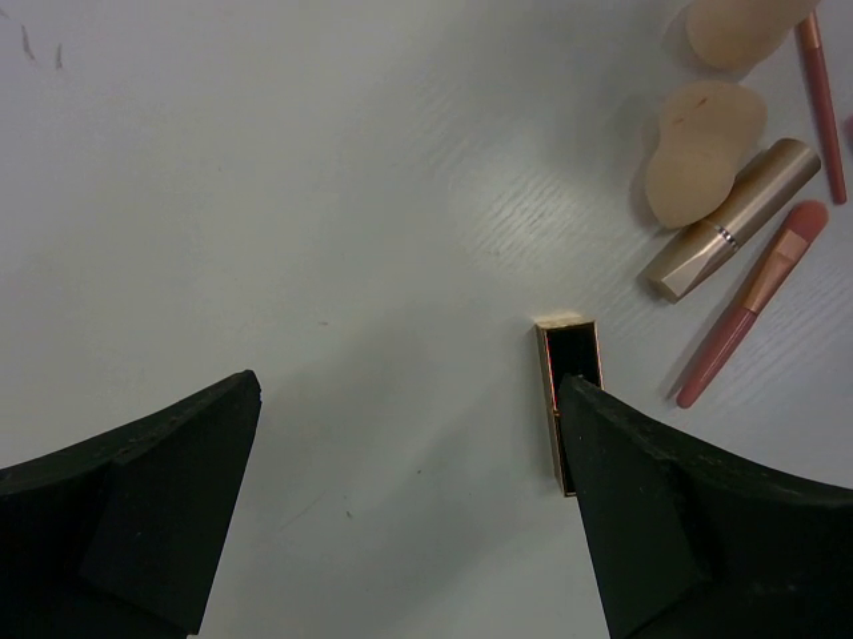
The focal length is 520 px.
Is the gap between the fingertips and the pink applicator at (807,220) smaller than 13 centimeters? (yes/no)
No.

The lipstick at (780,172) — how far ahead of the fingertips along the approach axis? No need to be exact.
About 10 centimeters, forward only.

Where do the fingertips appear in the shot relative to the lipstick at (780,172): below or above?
In the shot, the fingertips are below the lipstick at (780,172).

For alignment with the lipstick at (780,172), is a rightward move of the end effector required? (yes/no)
Yes.

